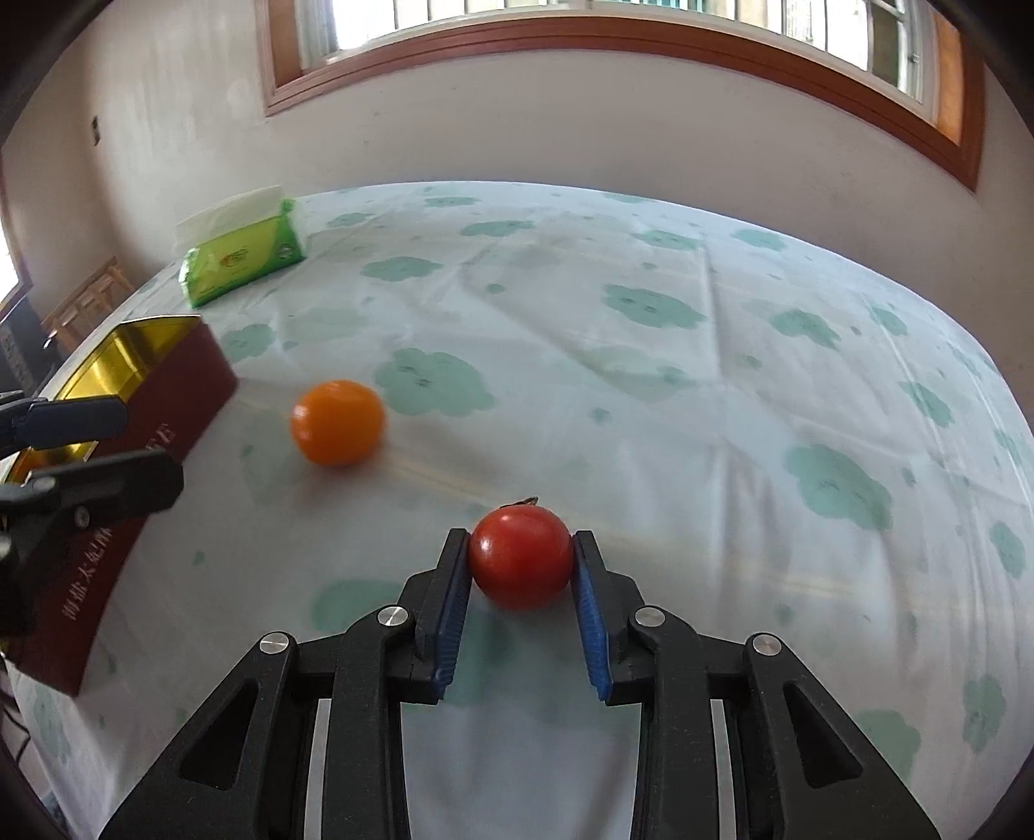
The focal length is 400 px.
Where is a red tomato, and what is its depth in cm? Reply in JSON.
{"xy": [522, 555], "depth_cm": 10.1}
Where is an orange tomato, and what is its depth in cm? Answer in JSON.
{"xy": [339, 421], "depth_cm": 13.9}
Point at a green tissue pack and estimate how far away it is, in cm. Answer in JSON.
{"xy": [245, 237], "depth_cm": 27.1}
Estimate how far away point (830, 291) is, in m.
0.262
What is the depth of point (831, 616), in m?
0.102
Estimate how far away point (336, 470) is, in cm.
15.6
